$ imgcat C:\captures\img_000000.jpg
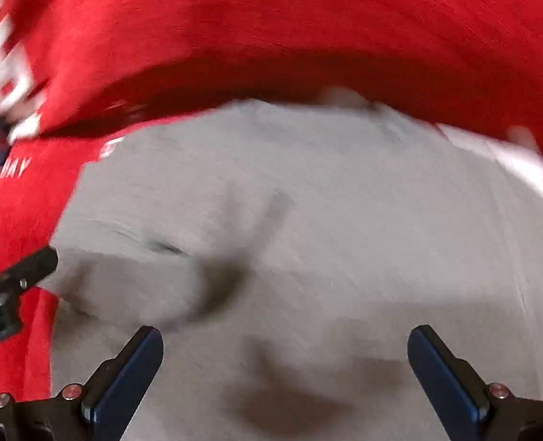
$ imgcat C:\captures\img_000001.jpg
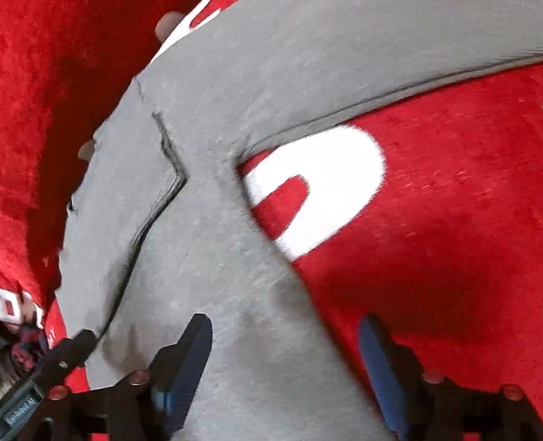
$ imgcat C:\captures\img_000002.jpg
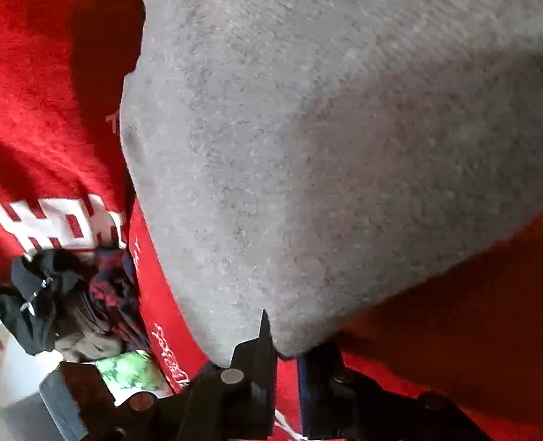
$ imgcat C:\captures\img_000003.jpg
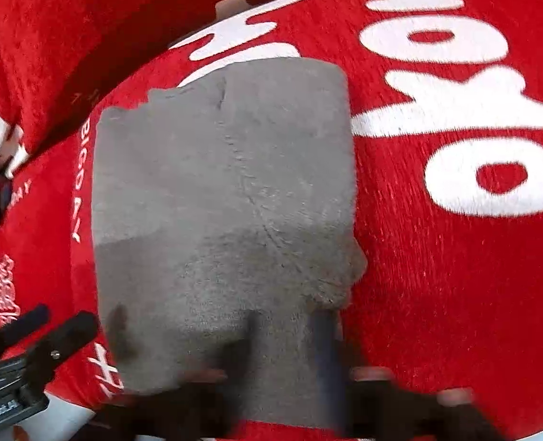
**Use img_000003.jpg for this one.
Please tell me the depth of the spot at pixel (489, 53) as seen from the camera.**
17.9 centimeters

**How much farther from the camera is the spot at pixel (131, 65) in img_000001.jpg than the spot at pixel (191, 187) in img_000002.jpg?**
14.4 centimeters

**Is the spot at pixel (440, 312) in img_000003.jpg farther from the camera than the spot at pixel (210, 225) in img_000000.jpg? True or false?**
false

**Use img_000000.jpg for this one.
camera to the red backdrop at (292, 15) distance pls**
21.1 centimeters

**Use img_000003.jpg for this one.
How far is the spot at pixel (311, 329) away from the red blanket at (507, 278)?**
14.6 centimeters

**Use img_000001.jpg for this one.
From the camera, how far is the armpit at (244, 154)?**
18.8 centimeters

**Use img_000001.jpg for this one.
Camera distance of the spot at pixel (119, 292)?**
27.4 centimeters

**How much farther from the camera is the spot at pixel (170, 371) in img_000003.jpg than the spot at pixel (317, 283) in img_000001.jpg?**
4.2 centimeters

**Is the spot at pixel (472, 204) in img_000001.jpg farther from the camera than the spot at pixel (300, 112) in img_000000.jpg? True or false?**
false

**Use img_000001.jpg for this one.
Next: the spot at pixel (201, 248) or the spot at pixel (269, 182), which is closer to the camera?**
the spot at pixel (269, 182)

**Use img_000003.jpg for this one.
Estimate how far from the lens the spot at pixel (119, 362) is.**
21.9 centimeters

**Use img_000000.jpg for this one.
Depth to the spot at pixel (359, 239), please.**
19.9 centimeters

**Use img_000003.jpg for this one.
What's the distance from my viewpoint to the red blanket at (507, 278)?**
15.6 centimeters

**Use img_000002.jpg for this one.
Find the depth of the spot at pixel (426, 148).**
6.6 centimeters

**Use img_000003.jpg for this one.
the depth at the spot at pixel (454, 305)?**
16.9 centimeters

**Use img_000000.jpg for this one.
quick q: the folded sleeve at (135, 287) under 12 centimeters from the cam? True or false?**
false

